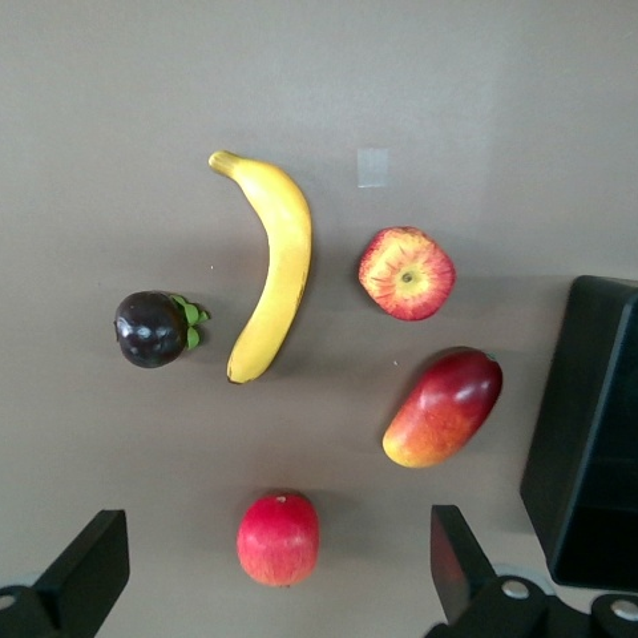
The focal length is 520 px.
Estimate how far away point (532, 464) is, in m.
0.47
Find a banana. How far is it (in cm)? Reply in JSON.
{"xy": [267, 186], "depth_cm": 39.3}
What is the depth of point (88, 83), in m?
0.40
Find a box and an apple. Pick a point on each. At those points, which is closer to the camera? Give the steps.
Box: pixel (628, 484), depth: about 48.7 cm
Apple: pixel (407, 273), depth: about 37.5 cm
Compare the depths: 37.5 < 48.7
Answer: apple
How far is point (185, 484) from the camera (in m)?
0.50
